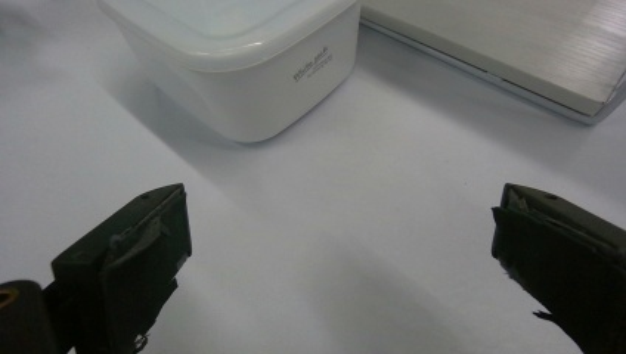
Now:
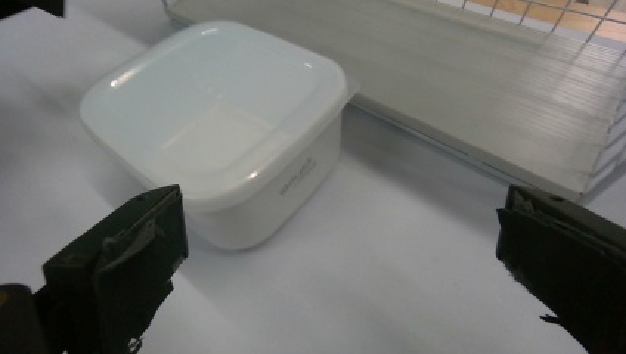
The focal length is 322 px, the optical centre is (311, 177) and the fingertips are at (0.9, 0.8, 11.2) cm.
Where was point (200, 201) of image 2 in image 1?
[200, 61]
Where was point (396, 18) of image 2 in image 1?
out of view
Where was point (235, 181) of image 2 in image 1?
[244, 44]
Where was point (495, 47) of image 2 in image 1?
out of view
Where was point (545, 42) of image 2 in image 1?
out of view
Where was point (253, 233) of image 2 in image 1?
[262, 125]
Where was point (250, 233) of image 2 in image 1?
[258, 125]
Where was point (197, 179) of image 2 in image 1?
[203, 40]
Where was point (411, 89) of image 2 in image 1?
[430, 8]
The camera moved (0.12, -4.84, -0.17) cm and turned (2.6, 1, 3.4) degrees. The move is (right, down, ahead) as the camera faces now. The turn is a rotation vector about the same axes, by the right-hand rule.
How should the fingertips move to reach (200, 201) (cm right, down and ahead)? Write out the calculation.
Match in image 1: (200, 61)
Lens distortion: small
With the camera's turn undone = (200, 61) rotated by (-2.6, -1, -3.4) degrees = (189, 83)
Parallax in y = 83 - 201 = -118 px
Pixels from centre = 83 - 177 = -94 px
Depth = (focal length * move down - pixels from centre * move ahead) / parallax = (322 * (-4.84) - (-94) * (-0.17)) / (-118) = (-1558.48 - 15.98) / (-118) = -1574.46 / (-118) = 13.3 cm
Right of the camera = (x - centre x) * depth / focal length = (200 - 311) * 13.3 / 322 = -4.6 cm
Down from the camera = (y - centre y) * depth / focal length = (201 - 177) * 13.3 / 322 = 1.0 cm
Offset = (right, down, depth) - fingertips = (-4.6, 1.0, 13.3) - (0.9, 0.8, 11.2) = (-5.5, 0.2, 2.1) cm
Between the fingers? no
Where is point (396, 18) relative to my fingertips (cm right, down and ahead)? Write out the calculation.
Match in image 1: out of view, so can't triangulate
Estimated depth ≈ 28.9 cm
Right of the camera ≈ 7.7 cm
Down from the camera ≈ -14.5 cm
Offset = (right, down, depth) - fingertips = (7.7, -14.5, 28.9) - (0.9, 0.8, 11.2) = (6.8, -15.3, 17.7) cm
Between the fingers? no
